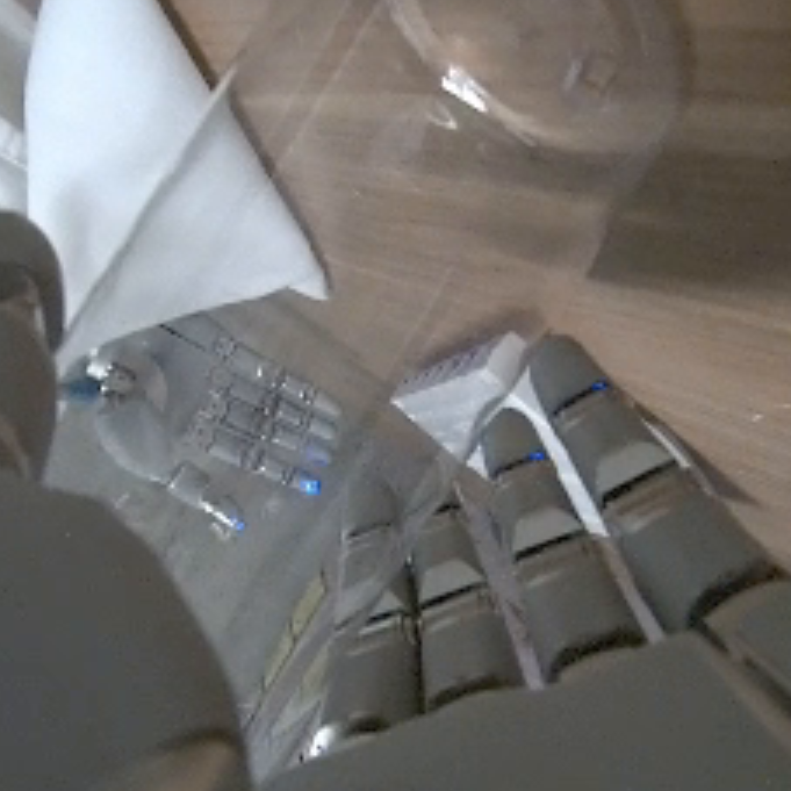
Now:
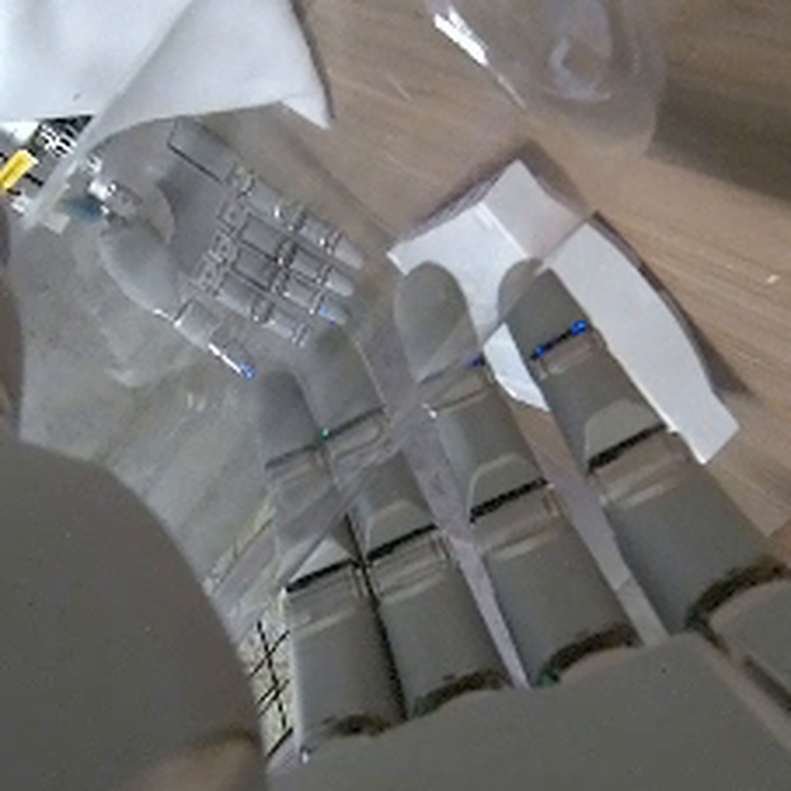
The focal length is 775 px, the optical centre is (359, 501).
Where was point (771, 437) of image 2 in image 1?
[778, 533]
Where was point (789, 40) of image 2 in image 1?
[739, 261]
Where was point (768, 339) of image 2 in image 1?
[761, 460]
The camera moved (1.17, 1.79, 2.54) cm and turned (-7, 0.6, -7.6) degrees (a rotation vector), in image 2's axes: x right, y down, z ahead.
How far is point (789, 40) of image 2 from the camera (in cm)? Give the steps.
In image 1: (739, 261)
Lens distortion: small, but non-square pixels can throw off triangulation
Depth by eye ≈ 13.5 cm
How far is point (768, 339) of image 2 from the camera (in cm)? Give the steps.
In image 1: (761, 460)
Lens distortion: small, but non-square pixels can throw off triangulation
Depth by eye ≈ 22.8 cm
